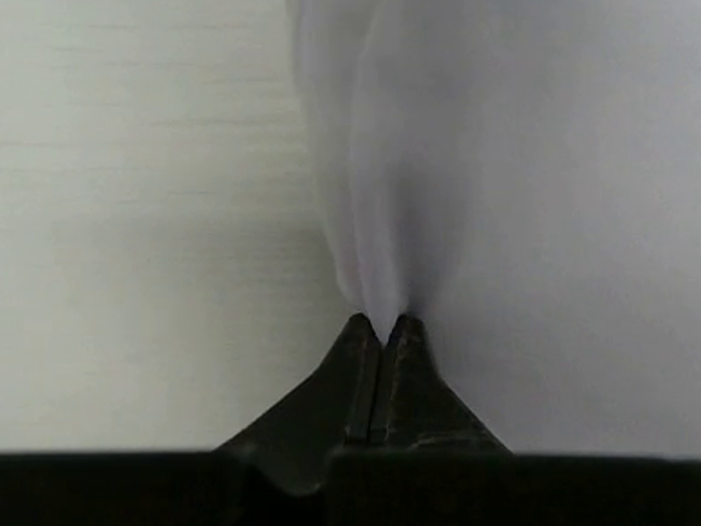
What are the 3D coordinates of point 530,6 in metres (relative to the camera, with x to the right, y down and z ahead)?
(0.034, -0.049, 0.132)

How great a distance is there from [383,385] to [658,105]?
0.267 feet

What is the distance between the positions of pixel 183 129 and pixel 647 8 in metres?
0.095

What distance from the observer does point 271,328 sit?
0.167 meters

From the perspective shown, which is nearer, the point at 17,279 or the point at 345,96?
the point at 345,96

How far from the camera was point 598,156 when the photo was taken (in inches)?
5.60

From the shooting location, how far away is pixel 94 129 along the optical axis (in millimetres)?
153

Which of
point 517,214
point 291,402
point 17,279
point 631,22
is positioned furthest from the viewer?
point 17,279

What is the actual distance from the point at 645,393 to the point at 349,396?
0.095 meters

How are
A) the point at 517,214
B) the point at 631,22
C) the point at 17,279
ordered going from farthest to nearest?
the point at 17,279
the point at 517,214
the point at 631,22

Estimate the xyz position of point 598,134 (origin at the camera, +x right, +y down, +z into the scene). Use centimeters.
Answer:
(5.1, -2.6, 14.0)

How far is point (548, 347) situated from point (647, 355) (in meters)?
0.023

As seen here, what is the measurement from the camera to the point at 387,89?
0.463ft

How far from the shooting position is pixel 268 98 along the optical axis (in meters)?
0.145

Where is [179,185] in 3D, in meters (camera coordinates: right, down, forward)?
(-0.036, -0.017, 0.156)

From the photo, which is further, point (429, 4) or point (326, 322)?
point (326, 322)

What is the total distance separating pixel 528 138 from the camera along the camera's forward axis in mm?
143

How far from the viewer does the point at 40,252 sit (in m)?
0.167

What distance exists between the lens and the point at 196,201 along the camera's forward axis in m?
0.157

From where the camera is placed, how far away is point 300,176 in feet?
0.495

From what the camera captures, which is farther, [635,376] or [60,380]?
[60,380]

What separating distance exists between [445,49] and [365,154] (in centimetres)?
2.6
